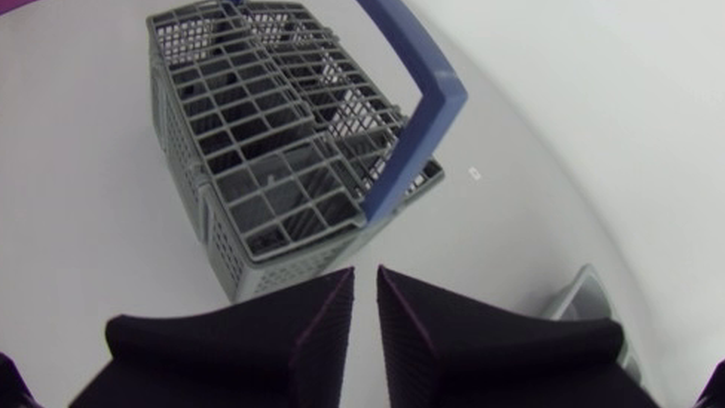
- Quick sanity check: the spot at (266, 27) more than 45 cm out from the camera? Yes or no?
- no
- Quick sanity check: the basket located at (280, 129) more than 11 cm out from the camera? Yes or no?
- yes
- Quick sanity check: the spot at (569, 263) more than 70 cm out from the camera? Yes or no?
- no
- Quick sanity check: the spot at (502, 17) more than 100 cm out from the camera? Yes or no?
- no
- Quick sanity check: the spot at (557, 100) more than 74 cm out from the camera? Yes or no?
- no
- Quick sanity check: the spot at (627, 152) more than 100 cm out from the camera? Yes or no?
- no
